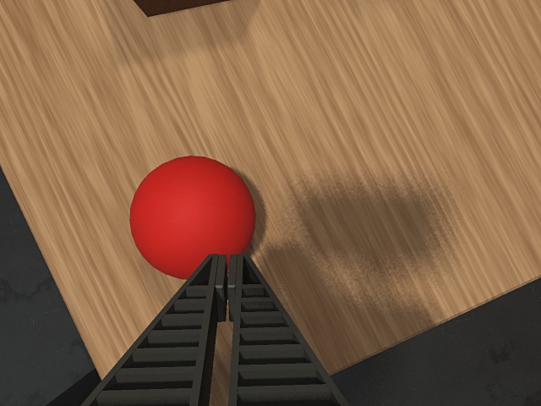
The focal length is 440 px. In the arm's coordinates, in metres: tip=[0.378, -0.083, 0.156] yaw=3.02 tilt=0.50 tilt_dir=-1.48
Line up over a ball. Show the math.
Ball: at (191, 215)
Spot straight below the gripper: (260, 245)
Offset right in the image ≈ -0.021 m
Offset up in the image ≈ 0.018 m
Image right, in the arm's axes = (cos(yaw), sin(yaw)) = (cos(3.02), sin(3.02)) = (-0.993, 0.121)
Image up, in the arm's axes = (-sin(yaw), cos(yaw)) = (-0.121, -0.993)
Move = offset right × image right + offset up × image up = -0.021 × (-0.993, 0.121) + 0.018 × (-0.121, -0.993) = (0.019, -0.020) m
Target = tip + move = (0.378, -0.083) + (0.019, -0.020) = (0.397, -0.103) m
Length of the move = √(0.019² + (-0.020)²) = 0.028 m
Lined up already (within 0.02 m)? 0.028 ≥ 0.02, so no
